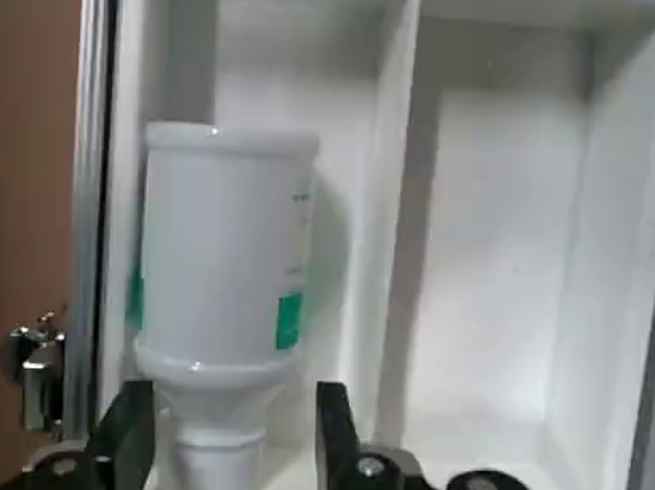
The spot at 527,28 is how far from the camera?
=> ~0.187 m.
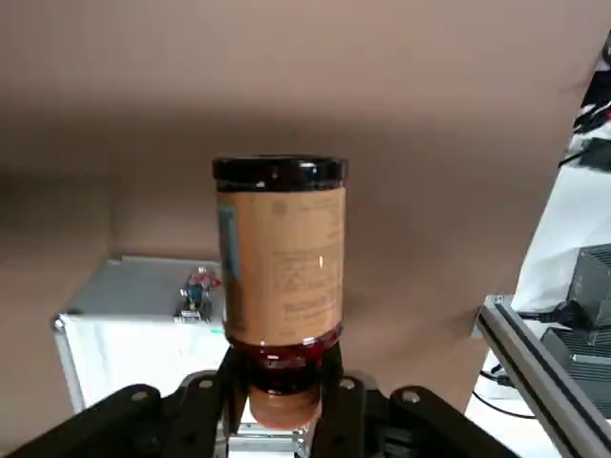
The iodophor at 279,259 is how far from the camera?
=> ~0.108 m.
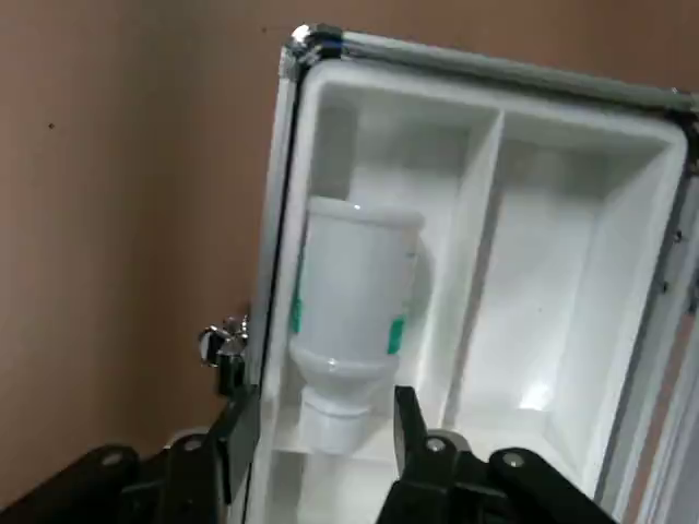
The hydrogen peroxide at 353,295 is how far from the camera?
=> ~0.151 m.
